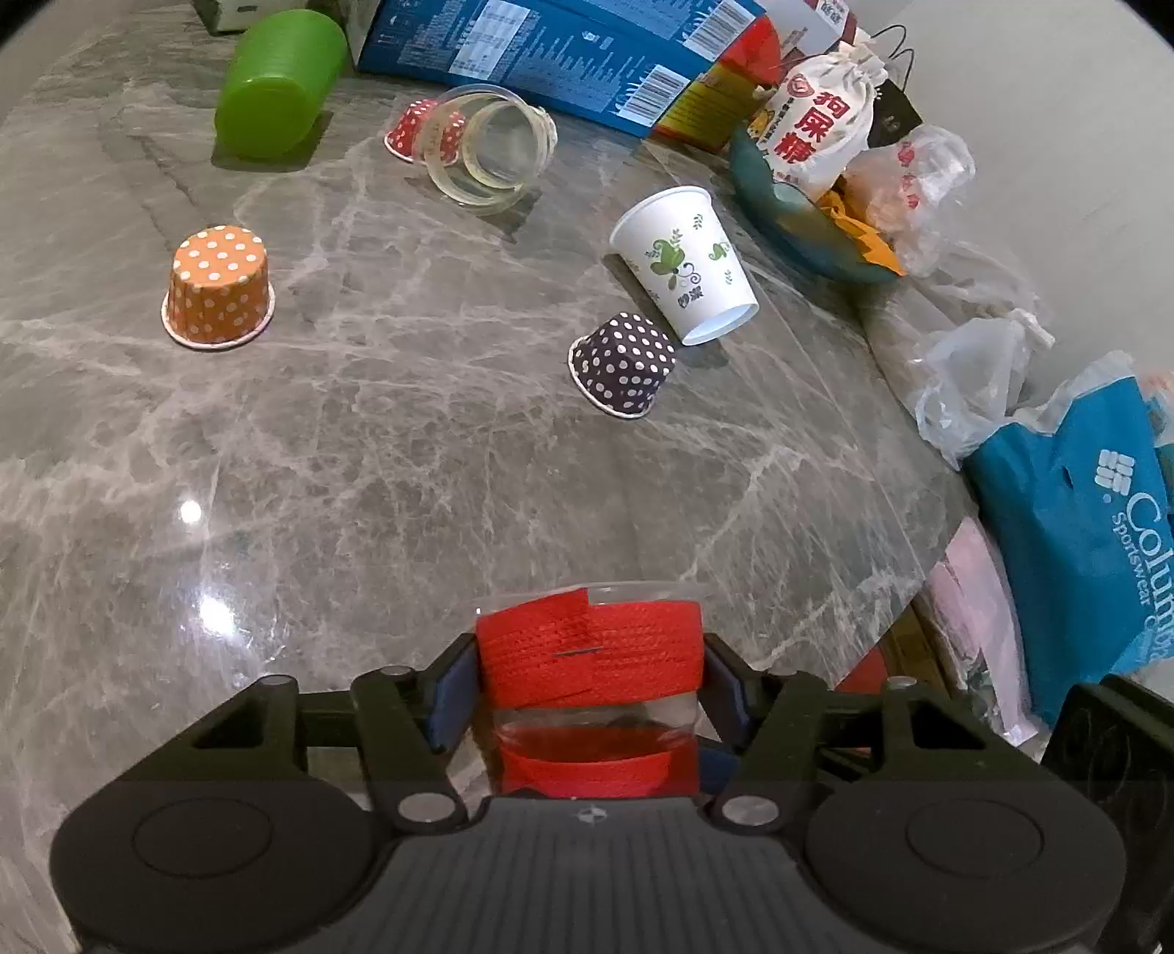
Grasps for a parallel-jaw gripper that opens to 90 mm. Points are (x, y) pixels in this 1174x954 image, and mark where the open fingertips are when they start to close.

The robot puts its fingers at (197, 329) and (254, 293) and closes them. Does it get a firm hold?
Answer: No

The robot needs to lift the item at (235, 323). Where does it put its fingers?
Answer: [[144, 307], [292, 294]]

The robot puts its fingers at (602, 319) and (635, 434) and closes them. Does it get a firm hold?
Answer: Yes

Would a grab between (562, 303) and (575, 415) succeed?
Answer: No

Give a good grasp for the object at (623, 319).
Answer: [[565, 327], [665, 419]]

